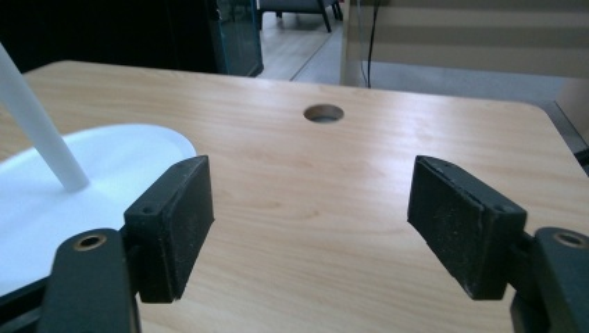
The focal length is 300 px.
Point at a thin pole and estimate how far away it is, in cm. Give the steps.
Location: (35, 128)
Edges: (22, 128), (44, 114)
Apparent size = sqrt((44 - 22)**2 + (128 - 114)**2) = 26 px
Actual size ~ 1.8 cm
Depth = focal length * actual size / apparent size = 300 * 1.8 / 26 = 20.8 cm
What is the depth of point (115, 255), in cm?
5.9
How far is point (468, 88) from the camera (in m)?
1.90
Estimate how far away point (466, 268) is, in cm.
7.6
